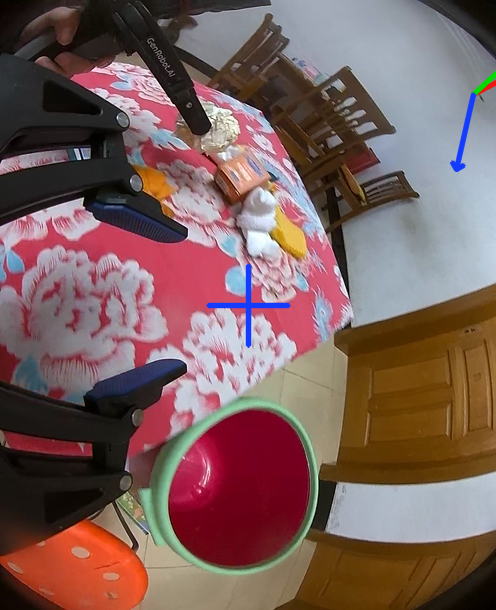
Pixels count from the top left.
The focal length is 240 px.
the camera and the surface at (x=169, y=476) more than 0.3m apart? no
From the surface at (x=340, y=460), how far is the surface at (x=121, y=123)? 1.703m
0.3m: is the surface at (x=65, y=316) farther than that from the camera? no
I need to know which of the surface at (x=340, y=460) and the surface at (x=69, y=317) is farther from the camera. the surface at (x=340, y=460)
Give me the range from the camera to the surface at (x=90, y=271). 0.150m
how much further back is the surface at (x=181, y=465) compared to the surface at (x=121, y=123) 0.317m
